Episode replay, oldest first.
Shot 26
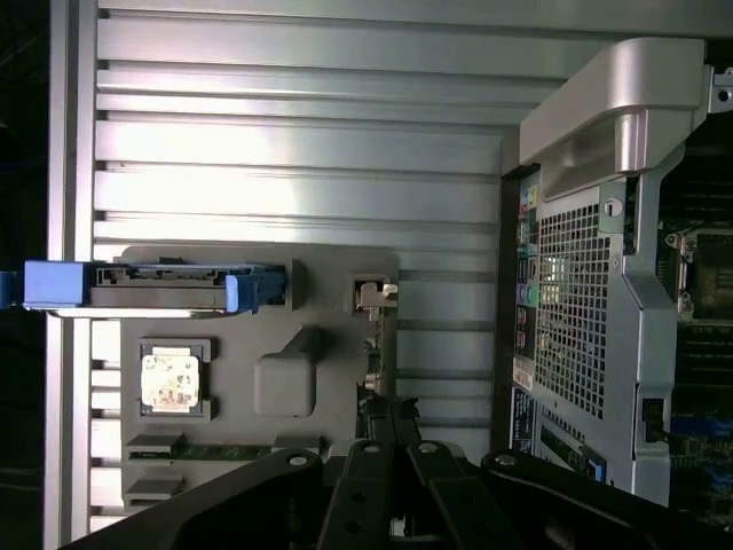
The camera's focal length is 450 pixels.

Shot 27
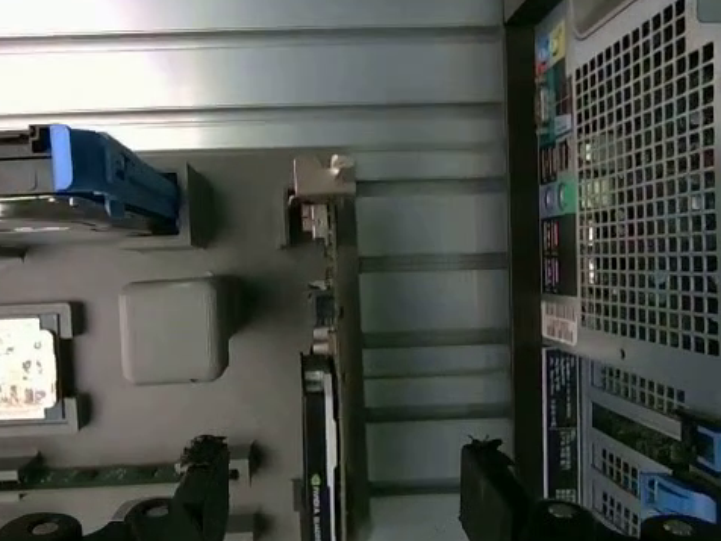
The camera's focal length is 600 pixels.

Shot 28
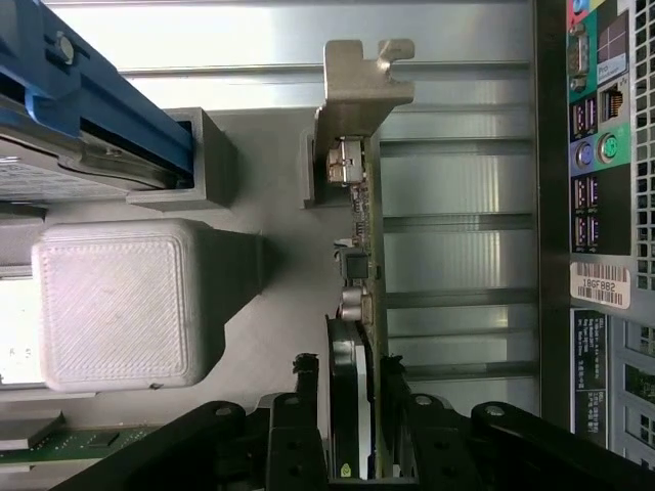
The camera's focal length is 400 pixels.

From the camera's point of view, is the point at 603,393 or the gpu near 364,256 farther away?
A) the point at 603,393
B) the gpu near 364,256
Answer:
A
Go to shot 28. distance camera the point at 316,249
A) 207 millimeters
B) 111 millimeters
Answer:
A
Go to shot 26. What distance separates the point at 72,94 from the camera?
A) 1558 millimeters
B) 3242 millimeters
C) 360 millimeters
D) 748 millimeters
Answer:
C
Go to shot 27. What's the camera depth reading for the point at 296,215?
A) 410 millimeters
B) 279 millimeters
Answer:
B
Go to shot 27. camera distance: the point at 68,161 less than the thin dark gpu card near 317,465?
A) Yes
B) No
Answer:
A
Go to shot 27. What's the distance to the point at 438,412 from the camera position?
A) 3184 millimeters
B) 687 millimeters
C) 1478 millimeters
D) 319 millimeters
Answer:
D
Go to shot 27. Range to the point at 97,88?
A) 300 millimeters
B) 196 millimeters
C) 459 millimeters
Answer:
A
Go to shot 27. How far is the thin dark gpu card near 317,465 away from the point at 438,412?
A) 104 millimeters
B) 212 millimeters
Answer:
A
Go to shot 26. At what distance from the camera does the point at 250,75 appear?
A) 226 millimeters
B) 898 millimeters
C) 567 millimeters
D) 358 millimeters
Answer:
D
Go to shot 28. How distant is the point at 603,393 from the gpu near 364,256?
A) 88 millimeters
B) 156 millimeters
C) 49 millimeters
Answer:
B
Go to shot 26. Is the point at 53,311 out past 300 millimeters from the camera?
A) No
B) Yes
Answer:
A
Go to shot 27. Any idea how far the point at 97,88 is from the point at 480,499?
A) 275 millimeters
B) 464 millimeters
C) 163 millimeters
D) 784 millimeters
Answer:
A
